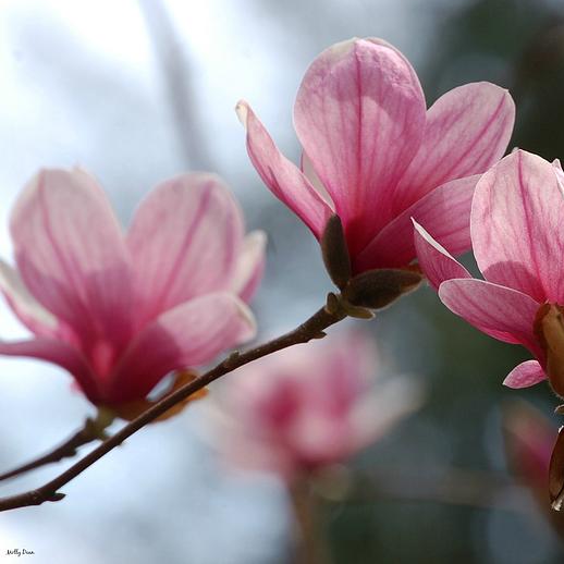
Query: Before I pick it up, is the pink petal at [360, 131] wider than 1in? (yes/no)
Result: Yes.
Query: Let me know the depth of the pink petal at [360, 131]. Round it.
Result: Around 20in.
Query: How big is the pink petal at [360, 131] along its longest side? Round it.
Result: Around 3in.
